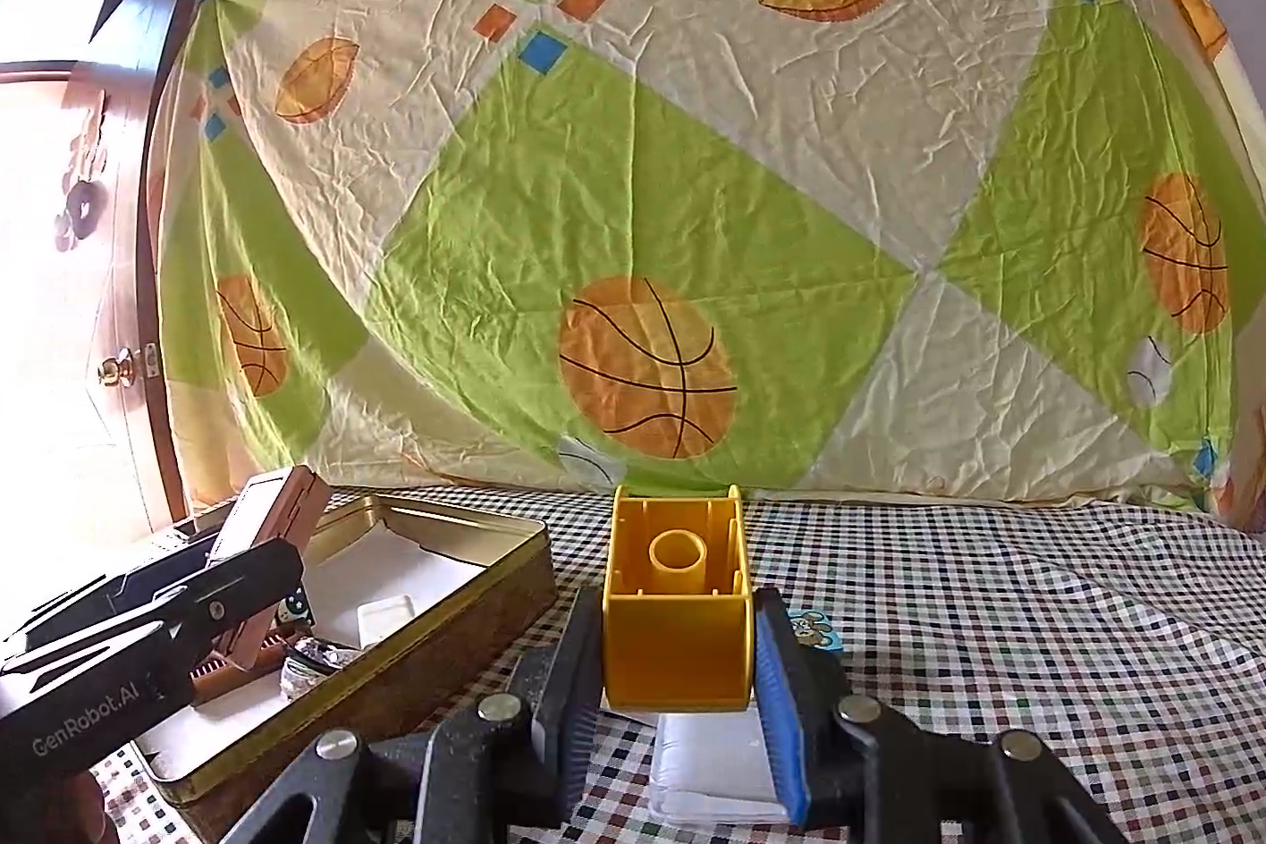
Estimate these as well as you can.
Sanity check: how long is the yellow toy block at x=675, y=586 really? Reply in plain English.
It's about 0.049 meters long.

Exceeds 0.05 meters in width: the yellow toy block at x=675, y=586? (Y/N)
N.

What's the depth of the yellow toy block at x=675, y=586 in this frame? Reply in plain English.
About 0.118 meters.

